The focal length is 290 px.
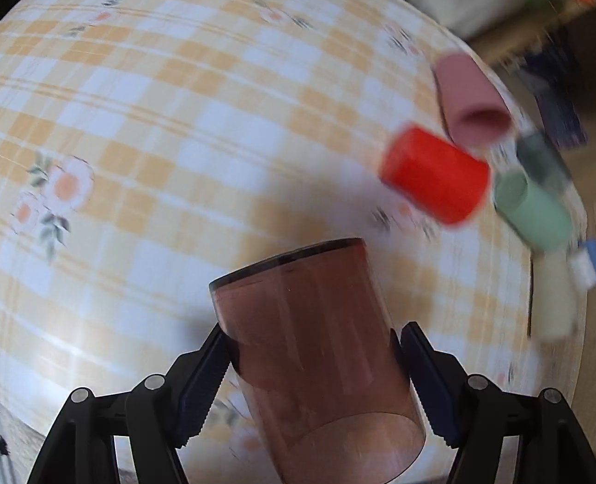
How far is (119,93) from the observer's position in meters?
0.151

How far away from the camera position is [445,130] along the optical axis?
256 millimetres

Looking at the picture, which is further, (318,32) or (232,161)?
(318,32)

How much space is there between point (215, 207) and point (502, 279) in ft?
0.969

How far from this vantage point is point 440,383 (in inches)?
2.76

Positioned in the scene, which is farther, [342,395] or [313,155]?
[313,155]

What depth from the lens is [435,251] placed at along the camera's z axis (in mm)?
218

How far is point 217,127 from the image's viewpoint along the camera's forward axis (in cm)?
17.2

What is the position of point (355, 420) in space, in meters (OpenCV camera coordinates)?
(0.017, 0.056, 0.075)

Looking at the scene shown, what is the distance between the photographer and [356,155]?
0.676 feet

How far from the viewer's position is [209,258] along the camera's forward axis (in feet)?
0.517

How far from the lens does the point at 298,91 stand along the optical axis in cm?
19.9

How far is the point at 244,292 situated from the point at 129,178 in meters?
0.116

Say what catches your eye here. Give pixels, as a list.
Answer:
- brown see-through cup (318, 369)

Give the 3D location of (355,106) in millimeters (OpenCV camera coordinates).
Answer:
(47, -114, 216)

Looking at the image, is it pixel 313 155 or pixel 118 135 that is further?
pixel 313 155

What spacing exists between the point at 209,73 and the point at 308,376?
0.668 ft

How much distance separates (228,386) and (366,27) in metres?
0.365
